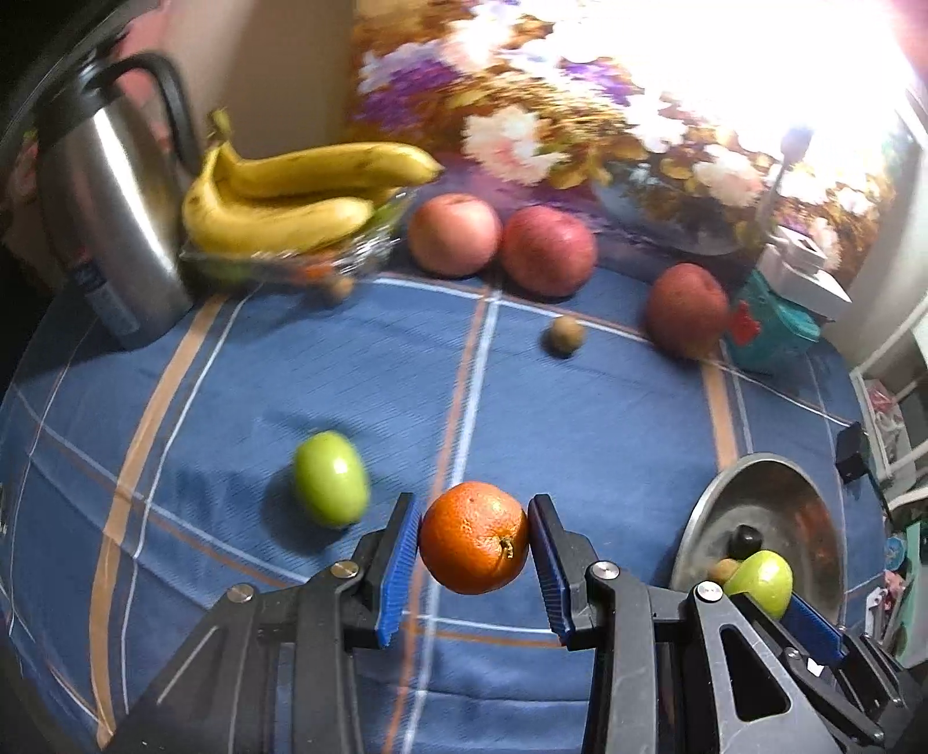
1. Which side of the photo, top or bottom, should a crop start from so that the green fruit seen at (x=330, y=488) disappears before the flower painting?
bottom
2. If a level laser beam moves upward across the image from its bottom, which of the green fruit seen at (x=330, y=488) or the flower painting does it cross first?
the green fruit
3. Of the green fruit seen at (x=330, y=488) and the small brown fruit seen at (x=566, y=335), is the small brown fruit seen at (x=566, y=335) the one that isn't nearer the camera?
yes
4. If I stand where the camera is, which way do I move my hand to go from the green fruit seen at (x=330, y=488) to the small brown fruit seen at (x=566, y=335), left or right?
right
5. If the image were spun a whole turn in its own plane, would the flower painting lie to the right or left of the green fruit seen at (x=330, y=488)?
right
